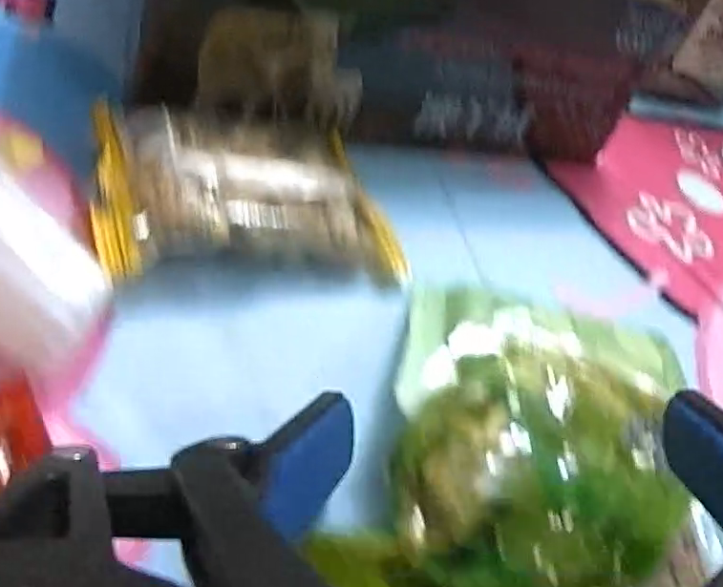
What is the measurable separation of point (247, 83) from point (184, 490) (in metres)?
0.160

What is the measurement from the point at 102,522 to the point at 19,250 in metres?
0.083

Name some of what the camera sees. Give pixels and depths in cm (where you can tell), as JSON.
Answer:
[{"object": "glossy green snack packet", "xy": [541, 444]}, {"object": "yellow-edged crinkly packet", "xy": [235, 196], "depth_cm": 19.5}, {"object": "rectangular metal tin", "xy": [388, 33], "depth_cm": 21.9}]

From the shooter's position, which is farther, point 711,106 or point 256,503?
point 711,106

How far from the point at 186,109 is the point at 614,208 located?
17.5 centimetres

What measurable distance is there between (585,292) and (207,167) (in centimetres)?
13.5

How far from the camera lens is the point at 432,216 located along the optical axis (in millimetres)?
243

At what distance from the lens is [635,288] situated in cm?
25.1

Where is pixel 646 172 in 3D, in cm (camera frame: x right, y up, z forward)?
(13.2, 5.6, 30.9)

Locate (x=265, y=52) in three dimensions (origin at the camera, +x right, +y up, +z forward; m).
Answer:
(-0.032, 0.074, 0.213)

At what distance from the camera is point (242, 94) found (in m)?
0.223

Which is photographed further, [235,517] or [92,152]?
[92,152]

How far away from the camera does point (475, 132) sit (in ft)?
0.865

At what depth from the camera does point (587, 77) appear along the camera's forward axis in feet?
0.839

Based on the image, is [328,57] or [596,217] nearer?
[328,57]

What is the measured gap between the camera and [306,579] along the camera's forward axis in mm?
71

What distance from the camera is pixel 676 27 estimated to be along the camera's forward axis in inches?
9.68

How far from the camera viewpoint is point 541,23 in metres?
0.230
